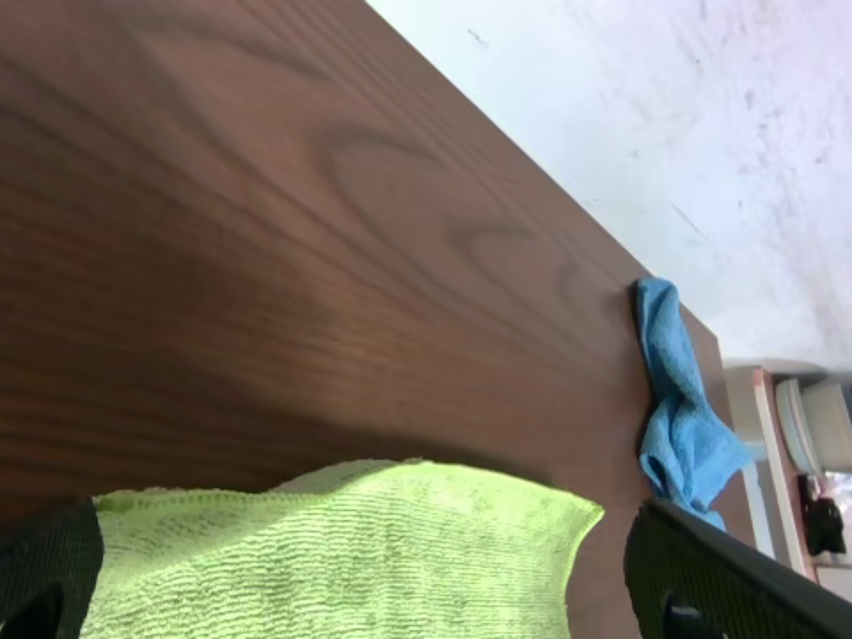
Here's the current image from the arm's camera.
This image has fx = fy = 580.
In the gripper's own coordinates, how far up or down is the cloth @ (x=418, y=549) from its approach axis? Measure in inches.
You'd move 4.5 in down.

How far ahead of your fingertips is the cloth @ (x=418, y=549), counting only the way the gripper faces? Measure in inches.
Around 3.8 in forward.

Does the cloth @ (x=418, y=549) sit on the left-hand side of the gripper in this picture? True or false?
False

